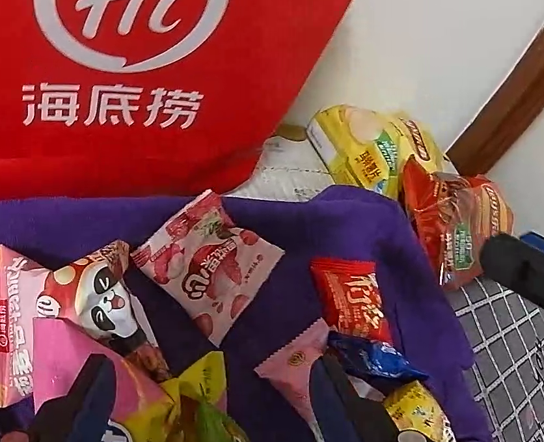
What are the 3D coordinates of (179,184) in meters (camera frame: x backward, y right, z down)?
(-0.262, -0.061, -0.025)

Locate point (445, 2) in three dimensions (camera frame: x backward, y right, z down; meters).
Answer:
(-0.366, 0.199, -0.243)

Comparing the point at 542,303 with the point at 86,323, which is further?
the point at 86,323

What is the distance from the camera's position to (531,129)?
1.781 feet

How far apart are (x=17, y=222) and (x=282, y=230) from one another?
172mm

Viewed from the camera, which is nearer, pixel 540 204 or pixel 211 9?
pixel 211 9

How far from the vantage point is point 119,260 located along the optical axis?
0.186 m

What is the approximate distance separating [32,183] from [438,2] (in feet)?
1.389

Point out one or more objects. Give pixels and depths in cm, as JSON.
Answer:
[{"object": "lychee packet", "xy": [207, 264], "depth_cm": 23.0}, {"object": "purple cloth", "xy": [402, 264], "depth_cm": 30.7}, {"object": "pink-and-yellow packet", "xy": [148, 433], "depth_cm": 13.3}, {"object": "yellow chip bag", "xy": [376, 153], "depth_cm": 35.3}, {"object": "orange chip bag", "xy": [454, 225], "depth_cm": 33.5}, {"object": "red paper bag", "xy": [129, 4], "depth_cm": 14.6}]

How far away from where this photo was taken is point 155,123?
21.1 centimetres

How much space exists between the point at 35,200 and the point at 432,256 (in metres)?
0.303

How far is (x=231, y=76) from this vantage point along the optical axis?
204 millimetres

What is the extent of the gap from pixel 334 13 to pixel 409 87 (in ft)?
1.044

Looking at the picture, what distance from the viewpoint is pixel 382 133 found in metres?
0.367

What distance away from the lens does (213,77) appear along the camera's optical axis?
0.200m

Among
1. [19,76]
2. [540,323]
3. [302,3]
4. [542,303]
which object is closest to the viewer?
[542,303]

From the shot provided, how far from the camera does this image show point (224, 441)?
14.2 centimetres

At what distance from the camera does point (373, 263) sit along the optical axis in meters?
0.307
